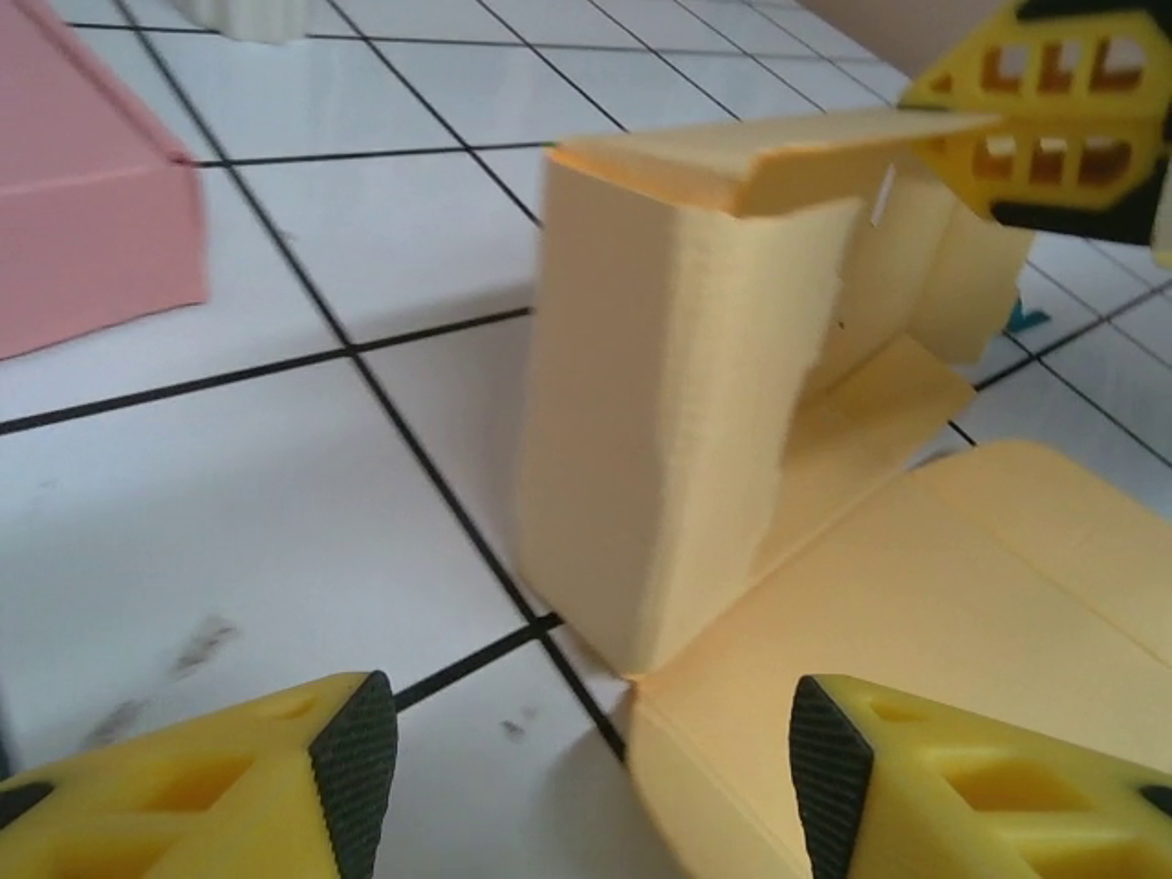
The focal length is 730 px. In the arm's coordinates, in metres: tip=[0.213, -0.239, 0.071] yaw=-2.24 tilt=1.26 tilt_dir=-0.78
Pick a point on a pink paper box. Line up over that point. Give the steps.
Pink paper box: pixel (103, 242)
Where the gripper would land: (485, 846)
Error right in the picture ≈ -0.114 m
Error up in the picture ≈ 0.115 m
Picture right, in the arm's axes = (cos(yaw), sin(yaw)) = (cos(-2.24), sin(-2.24)) = (-0.620, -0.784)
Picture up, in the arm's axes = (-sin(yaw), cos(yaw)) = (0.784, -0.620)
Move = error right × picture right + error up × picture up = -0.114 × (-0.620, -0.784) + 0.115 × (0.784, -0.620) = (0.161, 0.018) m
Goal = tip + move = (0.213, -0.239) + (0.161, 0.018) = (0.374, -0.221) m
Distance to move = √(0.161² + 0.018²) = 0.162 m
Lined up before the move (within 0.02 m)? 0.162 ≥ 0.02, so no
